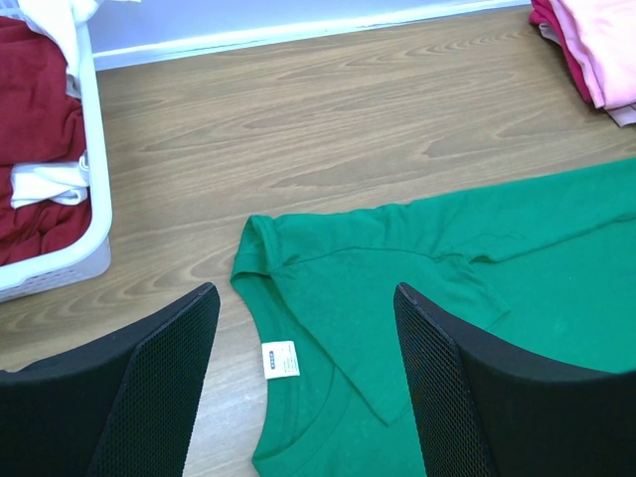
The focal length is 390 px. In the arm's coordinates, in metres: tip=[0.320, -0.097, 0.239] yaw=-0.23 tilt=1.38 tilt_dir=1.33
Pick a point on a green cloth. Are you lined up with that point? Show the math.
Green cloth: at (529, 258)
Where the gripper would land, going straight down: (295, 385)
Offset right in the picture ≈ 0.246 m
Offset up in the picture ≈ 0.129 m
Picture right, in the arm's axes = (cos(yaw), sin(yaw)) = (cos(-0.23), sin(-0.23)) = (0.974, -0.228)
Picture up, in the arm's axes = (-sin(yaw), cos(yaw)) = (0.228, 0.974)
Move = offset right * picture right + offset up * picture up = 0.246 * (0.974, -0.228) + 0.129 * (0.228, 0.974) = (0.269, 0.070) m
Target = tip + move = (0.320, -0.097) + (0.269, 0.070) = (0.589, -0.027) m
Length of the move = sqrt(0.269^2 + 0.070^2) = 0.278 m
Lined up (within 0.02 m)? 0.278 >= 0.02, so no
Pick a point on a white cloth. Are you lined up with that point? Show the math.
White cloth: at (61, 183)
Where the gripper would land, going straight down: (295, 385)
Offset right in the picture ≈ -0.224 m
Offset up in the picture ≈ 0.166 m
Picture right, in the arm's axes = (cos(yaw), sin(yaw)) = (cos(-0.23), sin(-0.23)) = (0.974, -0.228)
Picture up, in the arm's axes = (-sin(yaw), cos(yaw)) = (0.228, 0.974)
Move = offset right * picture right + offset up * picture up = -0.224 * (0.974, -0.228) + 0.166 * (0.228, 0.974) = (-0.180, 0.213) m
Target = tip + move = (0.320, -0.097) + (-0.180, 0.213) = (0.140, 0.116) m
Length of the move = sqrt((-0.180)^2 + 0.213^2) = 0.279 m
Lined up (within 0.02 m)? 0.279 >= 0.02, so no
